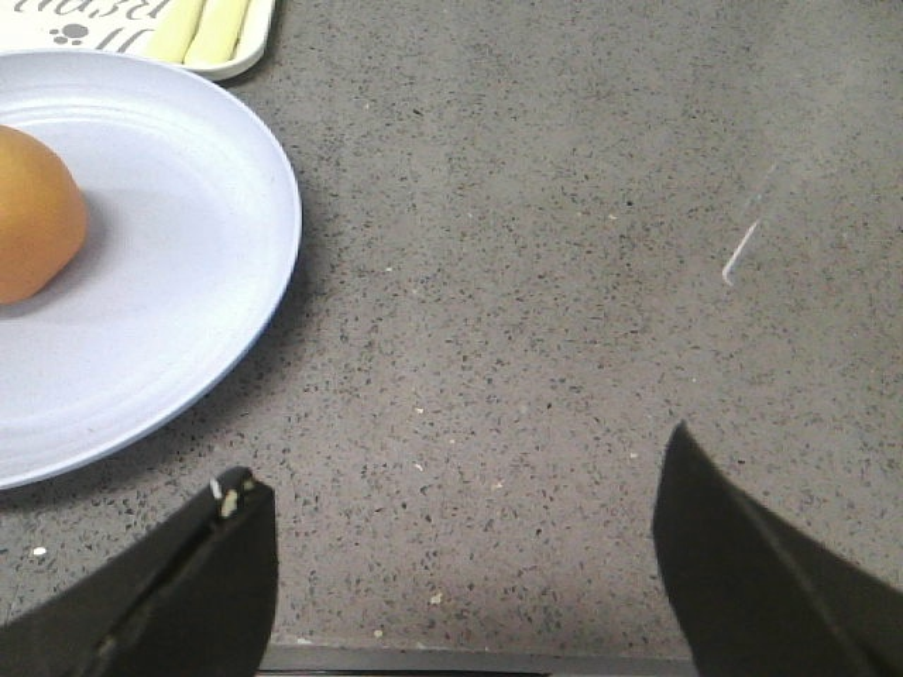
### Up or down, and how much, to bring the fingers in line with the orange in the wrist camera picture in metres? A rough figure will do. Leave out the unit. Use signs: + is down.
-0.02

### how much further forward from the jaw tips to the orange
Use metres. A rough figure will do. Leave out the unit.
0.16

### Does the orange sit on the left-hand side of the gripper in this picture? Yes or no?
Yes.

